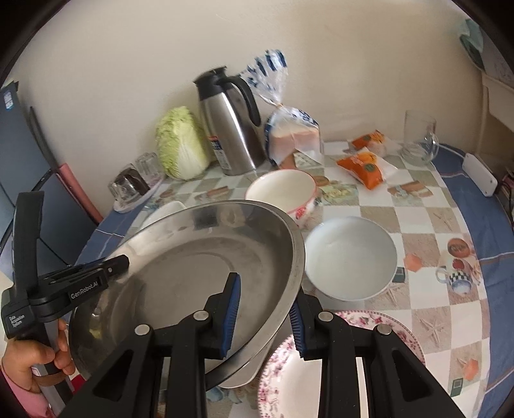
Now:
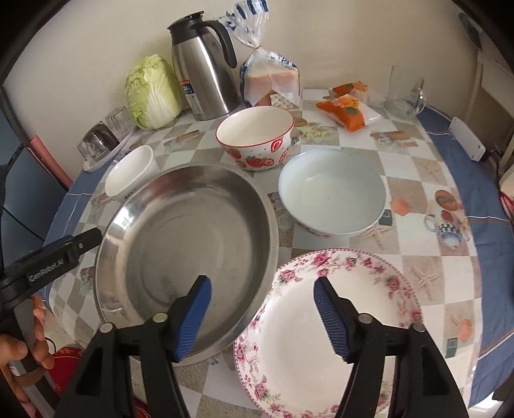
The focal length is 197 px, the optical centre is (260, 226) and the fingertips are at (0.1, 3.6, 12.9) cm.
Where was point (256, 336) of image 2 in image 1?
[278, 382]
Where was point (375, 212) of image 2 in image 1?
[387, 275]
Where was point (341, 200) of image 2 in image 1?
[358, 264]
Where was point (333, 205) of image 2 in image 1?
[350, 270]
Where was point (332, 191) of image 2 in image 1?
[348, 258]
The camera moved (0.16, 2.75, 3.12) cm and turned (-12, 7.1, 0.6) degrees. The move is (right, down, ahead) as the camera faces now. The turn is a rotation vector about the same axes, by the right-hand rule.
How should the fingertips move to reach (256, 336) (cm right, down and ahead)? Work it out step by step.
In image 1: (278, 382)
Lens distortion: too large to triangulate
Depth by eye ~ 16.7 cm
Right of the camera ~ -0.4 cm
Down from the camera ~ 10.4 cm
Offset = (right, down, depth) - fingertips = (-0.4, 10.4, 16.7) - (0.1, 3.6, 12.9) = (-0.5, 6.8, 3.8) cm
Between the fingers? no
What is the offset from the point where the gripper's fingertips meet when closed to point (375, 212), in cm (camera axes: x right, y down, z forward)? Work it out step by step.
In image 1: (387, 275)
Lens distortion: too large to triangulate
Depth by eye ~ 16.9 cm
Right of the camera ~ 11.2 cm
Down from the camera ~ -1.4 cm
Offset = (right, down, depth) - fingertips = (11.2, -1.4, 16.9) - (0.1, 3.6, 12.9) = (11.1, -5.0, 4.0) cm
Between the fingers? no
